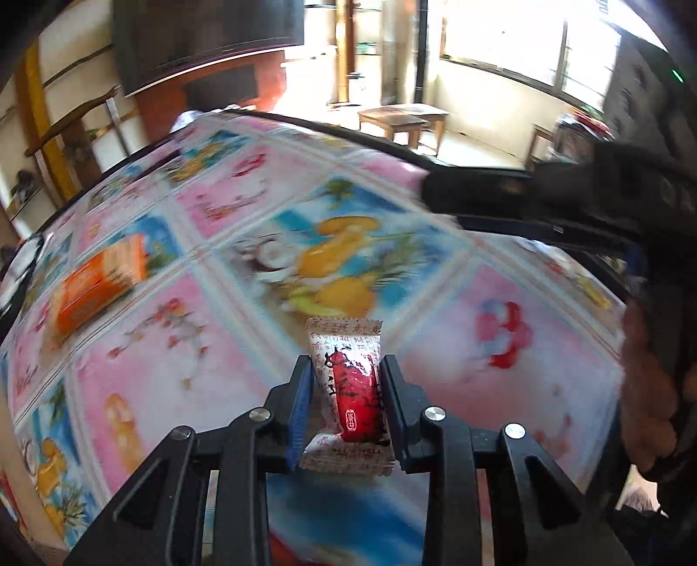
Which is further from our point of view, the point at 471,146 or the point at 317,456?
the point at 471,146

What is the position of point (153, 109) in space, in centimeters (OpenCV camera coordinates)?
(-104.7, -99.6, 89.8)

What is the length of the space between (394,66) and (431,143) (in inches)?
42.75

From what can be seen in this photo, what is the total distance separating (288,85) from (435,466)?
2144 mm

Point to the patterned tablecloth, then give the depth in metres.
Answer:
[174, 371], 0.125 metres

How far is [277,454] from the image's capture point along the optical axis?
6.3cm

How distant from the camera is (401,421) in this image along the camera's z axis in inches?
2.95

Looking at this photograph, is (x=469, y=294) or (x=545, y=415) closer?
(x=545, y=415)

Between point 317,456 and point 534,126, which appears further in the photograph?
point 534,126

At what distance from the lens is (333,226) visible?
19.1 cm

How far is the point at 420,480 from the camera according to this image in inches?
3.71

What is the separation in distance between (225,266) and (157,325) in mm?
64

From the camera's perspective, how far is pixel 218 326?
144 millimetres

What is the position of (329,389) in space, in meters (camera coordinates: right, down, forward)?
(-0.007, 0.039, 0.103)

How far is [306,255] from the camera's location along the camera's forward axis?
0.577 feet

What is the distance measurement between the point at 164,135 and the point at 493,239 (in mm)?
1656

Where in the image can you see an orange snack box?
[100, 283]

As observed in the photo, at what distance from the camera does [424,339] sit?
137mm

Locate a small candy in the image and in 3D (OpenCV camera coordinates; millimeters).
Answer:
(348, 391), at (1, 39, 101)

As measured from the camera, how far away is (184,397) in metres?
0.116
